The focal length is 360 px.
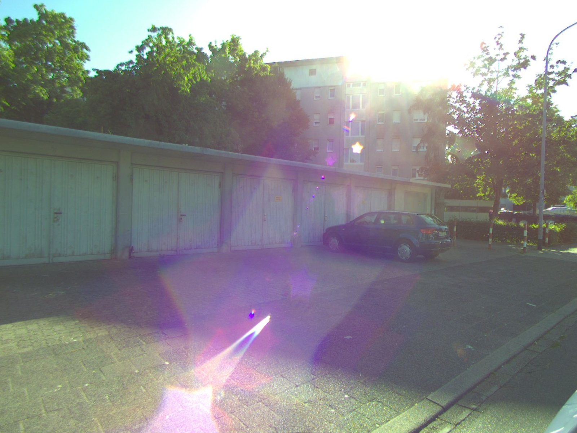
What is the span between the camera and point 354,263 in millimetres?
9280

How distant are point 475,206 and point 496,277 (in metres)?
27.8

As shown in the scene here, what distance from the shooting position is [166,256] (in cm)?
942

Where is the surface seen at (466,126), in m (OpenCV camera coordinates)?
(11.13, -5.41, 21.90)

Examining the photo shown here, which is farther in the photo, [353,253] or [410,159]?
[410,159]

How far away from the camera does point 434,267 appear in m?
8.75

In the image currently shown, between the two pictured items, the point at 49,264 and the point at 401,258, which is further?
the point at 401,258

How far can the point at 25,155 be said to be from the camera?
767 centimetres

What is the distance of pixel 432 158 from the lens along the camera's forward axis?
111 feet

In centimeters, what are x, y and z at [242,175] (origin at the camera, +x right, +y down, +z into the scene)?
(-140, -122, 1104)

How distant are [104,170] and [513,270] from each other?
10.3 metres

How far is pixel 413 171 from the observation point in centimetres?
3438

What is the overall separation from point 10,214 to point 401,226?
366 inches

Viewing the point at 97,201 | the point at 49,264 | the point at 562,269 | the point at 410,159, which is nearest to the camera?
the point at 49,264

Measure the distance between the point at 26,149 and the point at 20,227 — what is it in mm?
1559

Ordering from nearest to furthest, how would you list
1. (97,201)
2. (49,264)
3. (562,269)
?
(49,264)
(97,201)
(562,269)

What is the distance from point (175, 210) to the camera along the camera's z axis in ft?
32.0

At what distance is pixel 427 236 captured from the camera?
9570mm

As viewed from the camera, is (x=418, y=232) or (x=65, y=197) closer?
(x=65, y=197)

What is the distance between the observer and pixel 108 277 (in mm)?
7002

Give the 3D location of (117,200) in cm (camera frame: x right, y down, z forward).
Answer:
(-412, -37, 881)

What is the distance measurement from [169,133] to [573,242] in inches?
879

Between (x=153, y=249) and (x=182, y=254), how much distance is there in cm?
74
